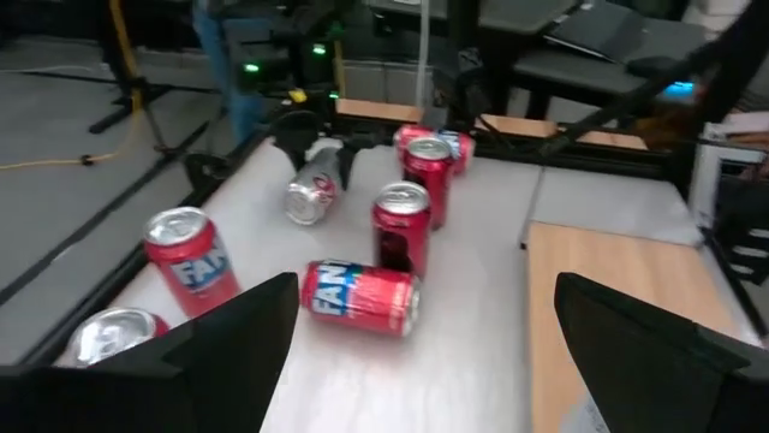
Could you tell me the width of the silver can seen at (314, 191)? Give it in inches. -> 2.5 inches
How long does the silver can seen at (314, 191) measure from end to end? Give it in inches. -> 4.0 inches
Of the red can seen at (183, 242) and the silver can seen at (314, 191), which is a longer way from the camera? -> the silver can
